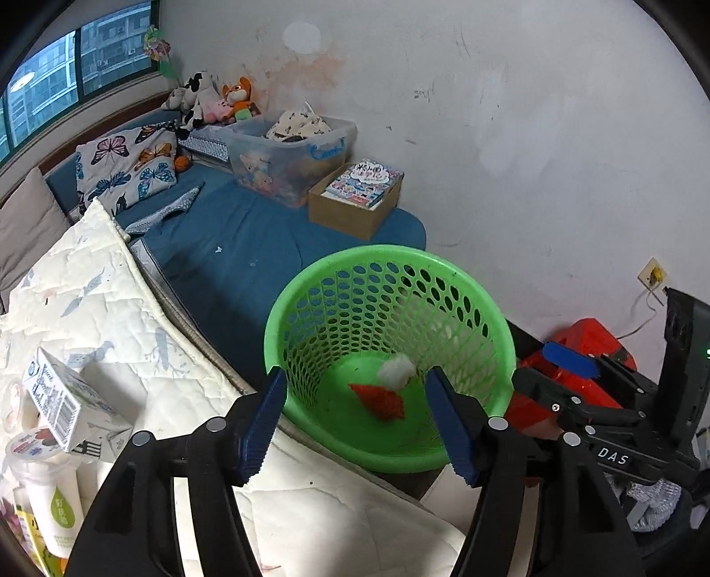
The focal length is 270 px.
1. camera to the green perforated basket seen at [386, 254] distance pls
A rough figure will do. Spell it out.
Three hundred fifty-two millimetres.
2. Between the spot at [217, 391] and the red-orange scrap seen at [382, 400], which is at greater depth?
The red-orange scrap seen at [382, 400].
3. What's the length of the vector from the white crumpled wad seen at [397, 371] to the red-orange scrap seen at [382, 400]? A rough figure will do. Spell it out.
Sixty millimetres.
